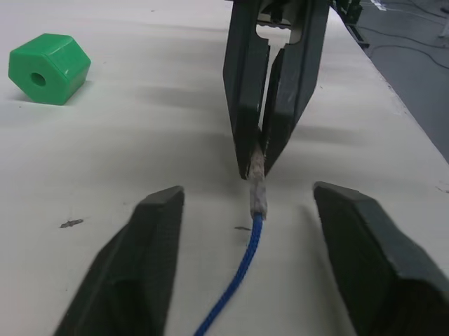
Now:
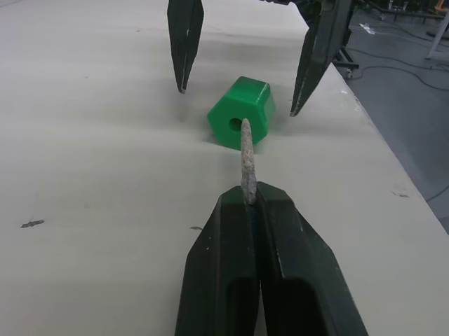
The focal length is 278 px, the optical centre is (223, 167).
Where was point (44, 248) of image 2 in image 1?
[87, 250]
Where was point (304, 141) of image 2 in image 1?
[340, 131]
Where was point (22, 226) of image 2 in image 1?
[60, 226]
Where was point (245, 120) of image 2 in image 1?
moved
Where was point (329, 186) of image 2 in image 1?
[372, 181]
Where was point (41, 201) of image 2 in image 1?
[76, 198]
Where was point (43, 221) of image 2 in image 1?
[82, 220]
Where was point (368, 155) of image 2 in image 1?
[408, 146]
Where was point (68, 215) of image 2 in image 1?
[106, 214]
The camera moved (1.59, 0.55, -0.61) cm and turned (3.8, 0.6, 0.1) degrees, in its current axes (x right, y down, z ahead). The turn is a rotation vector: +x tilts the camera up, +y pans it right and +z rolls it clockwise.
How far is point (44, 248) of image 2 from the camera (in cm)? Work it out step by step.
Match in image 1: (87, 250)
Lens distortion: small
Corrected for the turn = (87, 250) rotated by (-3.8, -0.6, -0.1) degrees = (80, 271)
Parallax in x = 80 − 44 = 36 px
Pixels from centre = 80 − 223 = -143 px
Depth = (focal length × move right − pixels from centre × move ahead) / parallax = (278 × 1.59 − (-143) × (-0.61)) / 36 = (442.02 − 87.23) / 36 = 354.79 / 36 = 9.9 cm
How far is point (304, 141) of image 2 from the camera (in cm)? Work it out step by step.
Match in image 1: (340, 131)
Lens distortion: small
Corrected for the turn = (340, 131) rotated by (-3.8, -0.6, -0.1) degrees = (336, 150)
Parallax in x = 336 − 304 = 32 px
Pixels from centre = 336 − 223 = 113 px
Depth = (focal length × move right − pixels from centre × move ahead) / parallax = (278 × 1.59 − 113 × (-0.61)) / 32 = (442.02 − (-68.93)) / 32 = 510.95 / 32 = 16.0 cm
